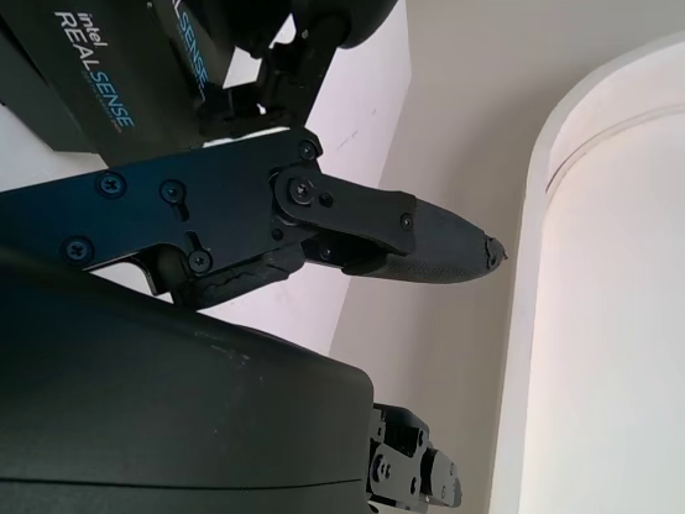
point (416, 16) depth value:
132 cm
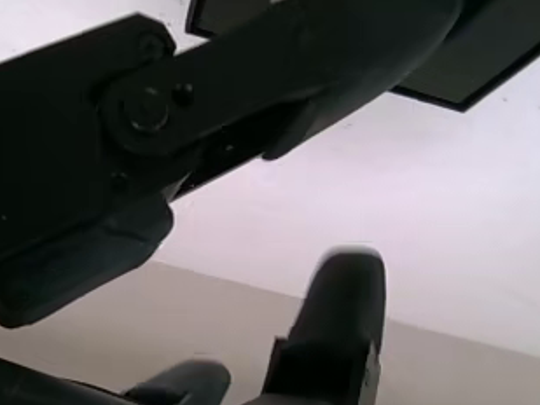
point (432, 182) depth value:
37 cm
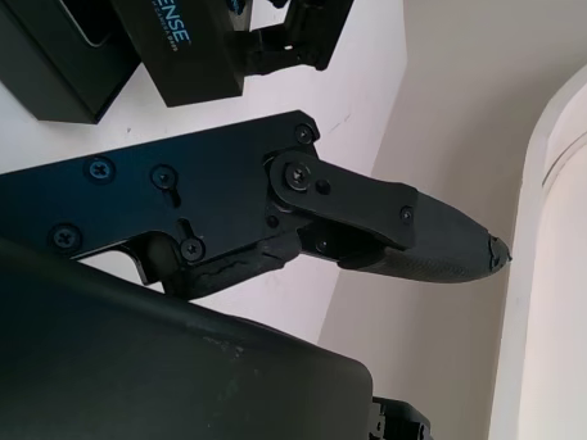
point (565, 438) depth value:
76 cm
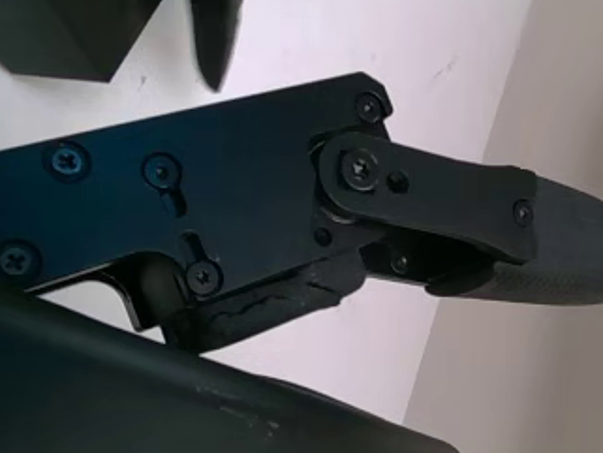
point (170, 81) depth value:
34 cm
